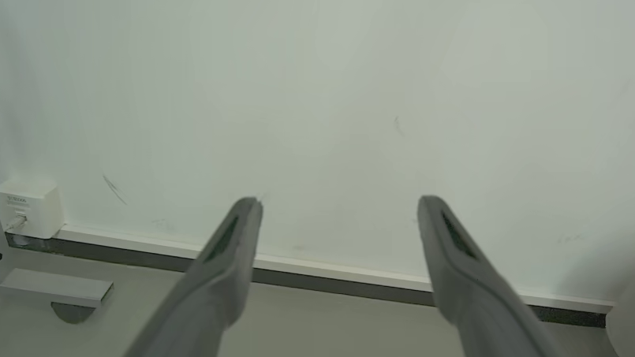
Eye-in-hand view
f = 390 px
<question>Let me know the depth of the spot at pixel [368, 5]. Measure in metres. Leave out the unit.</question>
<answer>0.489</answer>
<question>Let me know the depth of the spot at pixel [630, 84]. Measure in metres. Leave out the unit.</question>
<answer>0.529</answer>
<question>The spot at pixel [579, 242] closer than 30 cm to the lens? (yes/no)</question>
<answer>no</answer>
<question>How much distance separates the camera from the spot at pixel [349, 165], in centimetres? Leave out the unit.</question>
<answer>61.7</answer>
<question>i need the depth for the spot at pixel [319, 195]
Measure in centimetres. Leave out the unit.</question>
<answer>65.0</answer>
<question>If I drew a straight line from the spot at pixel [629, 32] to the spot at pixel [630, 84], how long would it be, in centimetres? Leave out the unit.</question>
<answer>7.8</answer>
